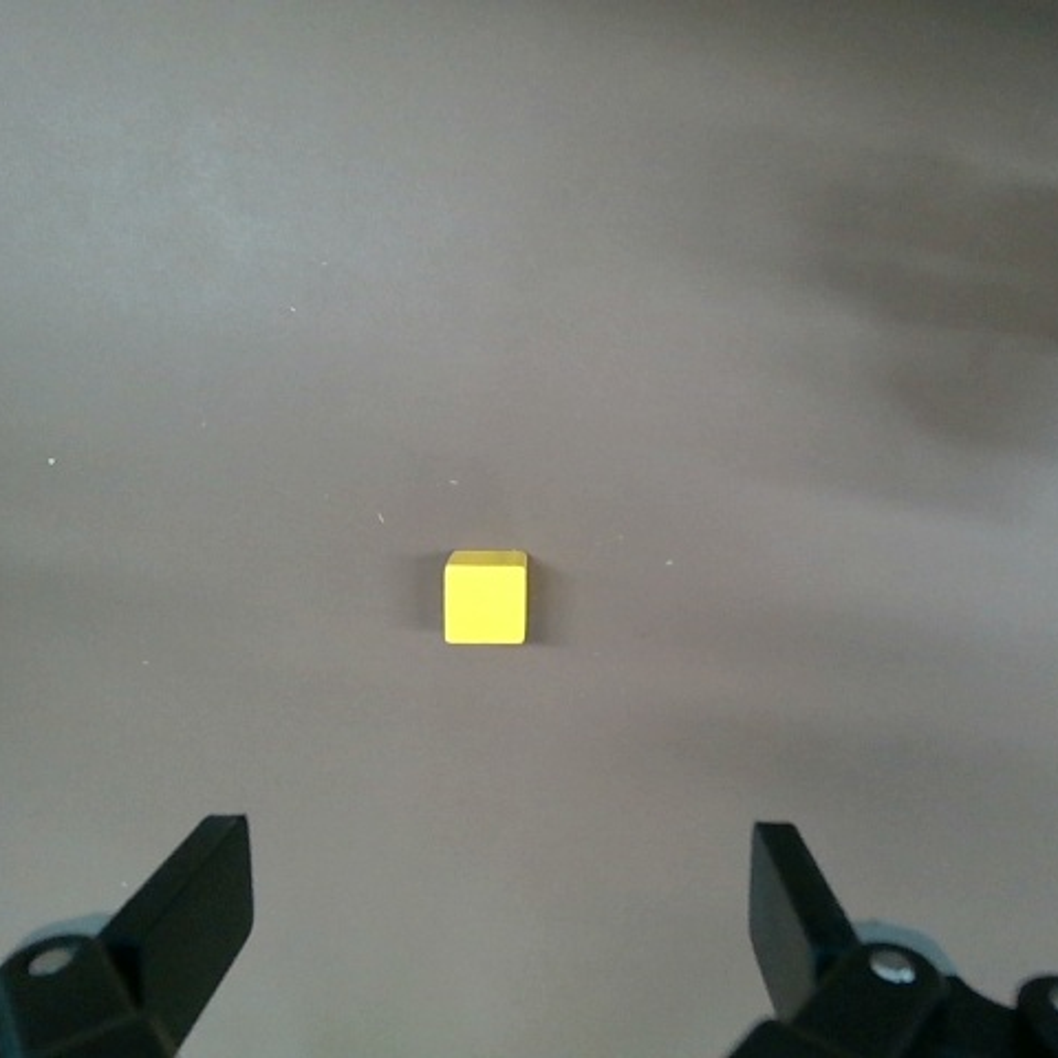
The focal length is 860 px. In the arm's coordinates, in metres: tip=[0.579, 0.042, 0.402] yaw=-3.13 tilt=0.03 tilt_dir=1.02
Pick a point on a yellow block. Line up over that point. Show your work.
Yellow block: at (488, 600)
Where the gripper would land: (553, 535)
Error right in the image ≈ -0.038 m
Error up in the image ≈ -0.033 m
Image right, in the arm's axes = (cos(yaw), sin(yaw)) = (cos(-3.13), sin(-3.13)) = (-1.000, -0.012)
Image up, in the arm's axes = (-sin(yaw), cos(yaw)) = (0.012, -1.000)
Move = error right * image right + error up * image up = -0.038 * (-1.000, -0.012) + (-0.033) * (0.012, -1.000) = (0.038, 0.033) m
New position = tip + move = (0.579, 0.042) + (0.038, 0.033) = (0.617, 0.075) m
Length of the move = sqrt(0.038^2 + 0.033^2) = 0.050 m
Lined up before the move (within 0.02 m)? 0.050 >= 0.02, so no
